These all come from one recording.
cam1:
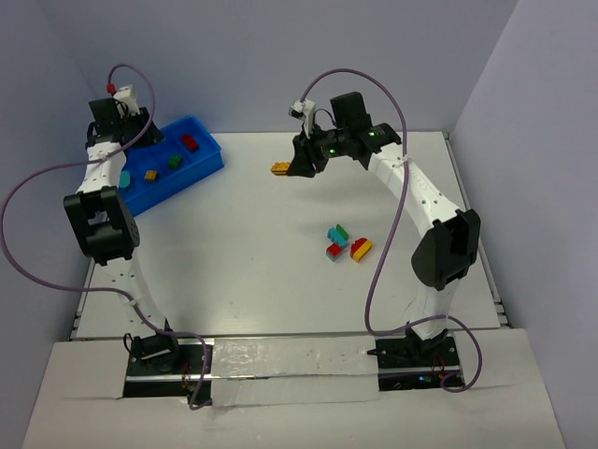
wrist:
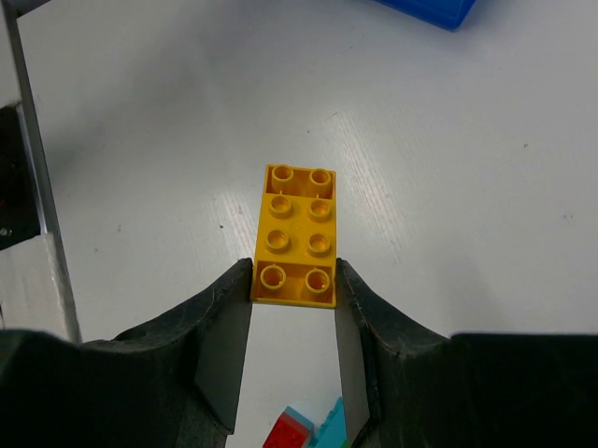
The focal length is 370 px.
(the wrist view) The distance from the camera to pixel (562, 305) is 0.344 meters.
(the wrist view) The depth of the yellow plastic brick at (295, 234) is 0.144 meters.
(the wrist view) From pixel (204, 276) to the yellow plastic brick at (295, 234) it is 0.304 meters.
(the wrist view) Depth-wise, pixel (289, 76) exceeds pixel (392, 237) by 0.059 meters.
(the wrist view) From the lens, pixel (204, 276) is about 0.421 meters away.
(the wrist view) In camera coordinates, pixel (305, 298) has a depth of 0.134 meters.
